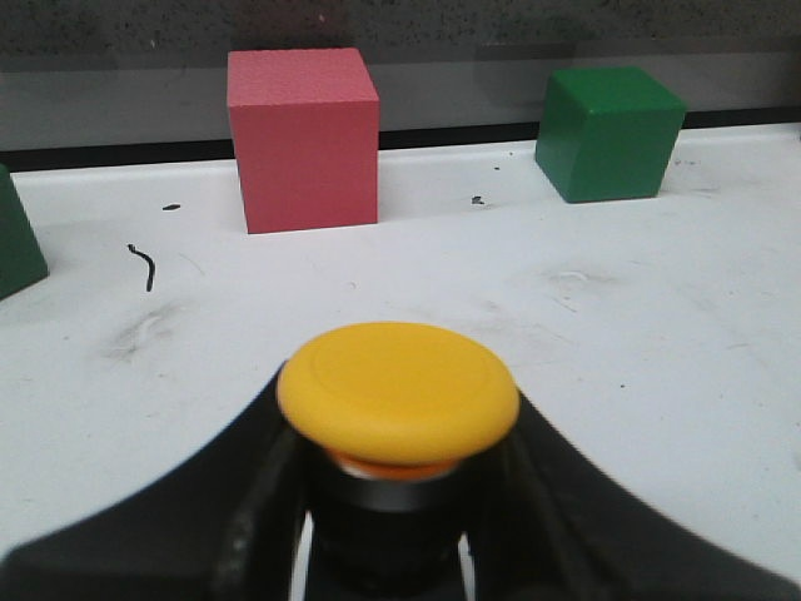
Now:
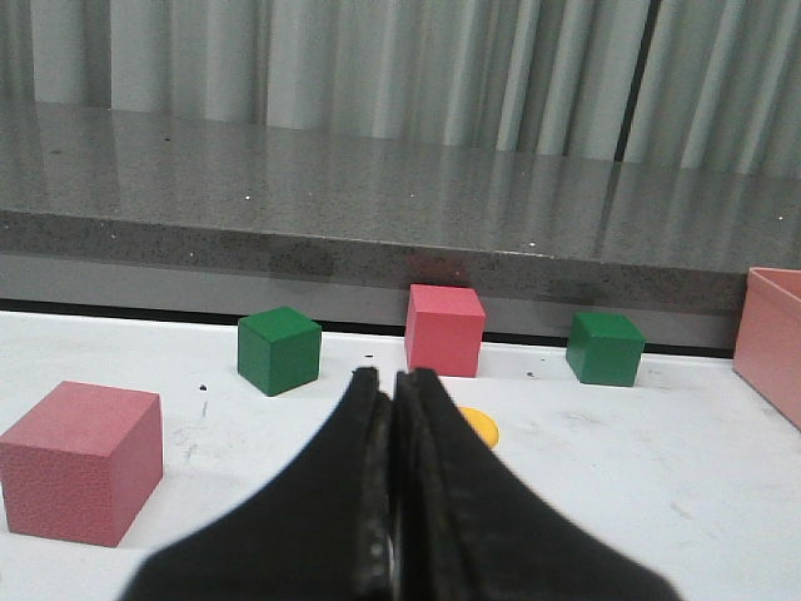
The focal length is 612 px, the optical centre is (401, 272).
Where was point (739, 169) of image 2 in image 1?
out of view
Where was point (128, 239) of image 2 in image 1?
out of view
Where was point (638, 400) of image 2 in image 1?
[673, 220]
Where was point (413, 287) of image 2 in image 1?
[232, 57]
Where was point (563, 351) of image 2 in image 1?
[531, 146]
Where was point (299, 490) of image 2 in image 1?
on the gripper
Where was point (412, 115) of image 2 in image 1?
out of view
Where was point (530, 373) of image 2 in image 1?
[476, 198]
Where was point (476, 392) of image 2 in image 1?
[379, 253]
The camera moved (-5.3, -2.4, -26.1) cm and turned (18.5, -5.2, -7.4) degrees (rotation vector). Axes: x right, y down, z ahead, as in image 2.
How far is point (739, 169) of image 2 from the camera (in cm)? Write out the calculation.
In image 1: out of view, so can't triangulate
Depth ≈ 122.1 cm
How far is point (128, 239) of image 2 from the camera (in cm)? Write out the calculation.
In image 1: out of view, so can't triangulate
Depth ≈ 55.2 cm
